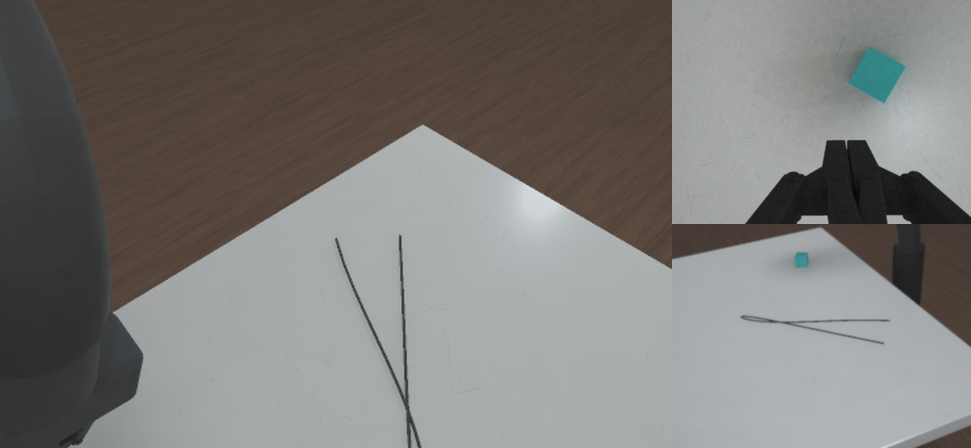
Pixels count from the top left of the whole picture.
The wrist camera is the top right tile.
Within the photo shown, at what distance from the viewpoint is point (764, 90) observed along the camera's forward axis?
0.270 m

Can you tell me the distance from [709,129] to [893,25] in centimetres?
20.9

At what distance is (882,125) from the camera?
255 millimetres

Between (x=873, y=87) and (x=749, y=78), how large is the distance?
0.125 meters

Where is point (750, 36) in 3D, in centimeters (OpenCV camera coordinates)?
(-6.9, -7.2, 26.5)

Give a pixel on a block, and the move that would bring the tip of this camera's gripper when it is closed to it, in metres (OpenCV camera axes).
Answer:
(877, 75), offset (0.033, -0.047, 0.093)

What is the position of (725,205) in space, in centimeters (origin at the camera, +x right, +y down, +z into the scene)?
(-10.4, 10.1, 29.7)

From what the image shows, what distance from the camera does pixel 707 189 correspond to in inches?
11.76

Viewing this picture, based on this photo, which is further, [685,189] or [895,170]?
[685,189]

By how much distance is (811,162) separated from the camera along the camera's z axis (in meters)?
0.273

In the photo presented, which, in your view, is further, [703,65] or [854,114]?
[703,65]

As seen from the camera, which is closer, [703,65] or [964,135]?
[964,135]

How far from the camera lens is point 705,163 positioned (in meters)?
0.294

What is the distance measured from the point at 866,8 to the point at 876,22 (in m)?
0.015

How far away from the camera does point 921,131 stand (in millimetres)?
249

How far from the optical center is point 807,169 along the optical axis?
27.4cm

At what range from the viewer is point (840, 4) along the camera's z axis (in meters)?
0.246

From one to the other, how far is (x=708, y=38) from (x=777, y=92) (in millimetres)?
87
